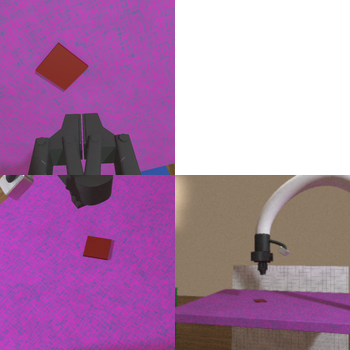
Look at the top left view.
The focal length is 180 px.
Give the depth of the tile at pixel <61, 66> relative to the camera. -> Around 22.9 cm.
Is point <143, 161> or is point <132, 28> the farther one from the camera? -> Point <143, 161>.
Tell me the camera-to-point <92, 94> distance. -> Around 26.2 cm.
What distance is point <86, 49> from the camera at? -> Around 22.1 cm.
